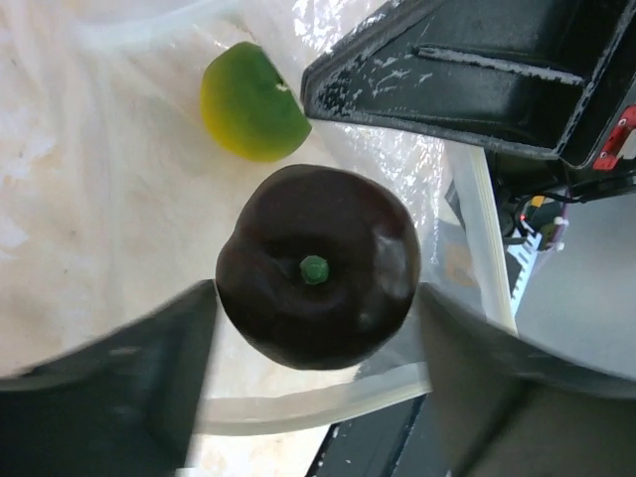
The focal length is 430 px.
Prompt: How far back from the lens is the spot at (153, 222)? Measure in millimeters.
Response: About 275 millimeters from the camera.

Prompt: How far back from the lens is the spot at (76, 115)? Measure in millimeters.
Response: About 260 millimeters from the camera.

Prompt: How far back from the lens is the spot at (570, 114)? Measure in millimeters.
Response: About 131 millimeters from the camera.

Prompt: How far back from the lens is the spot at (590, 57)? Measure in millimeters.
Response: About 122 millimeters from the camera.

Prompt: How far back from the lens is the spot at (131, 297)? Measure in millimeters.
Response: About 264 millimeters from the camera.

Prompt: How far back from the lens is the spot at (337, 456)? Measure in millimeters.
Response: About 319 millimeters from the camera.

